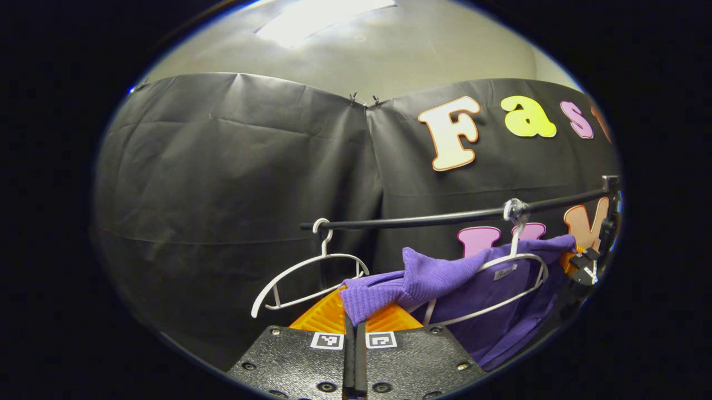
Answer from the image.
Going straight from the rail seen at x=445, y=218 to the wall seen at x=222, y=184 covers 483 millimetres.
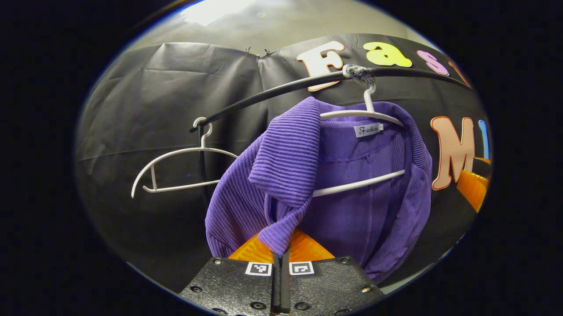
Going straight from pixel x=372, y=110 to pixel x=224, y=146 covers 481 millimetres.
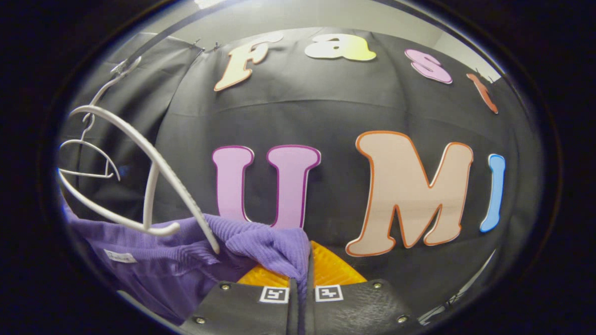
Going straight from pixel x=414, y=118 to pixel x=295, y=288 covers 420 millimetres.
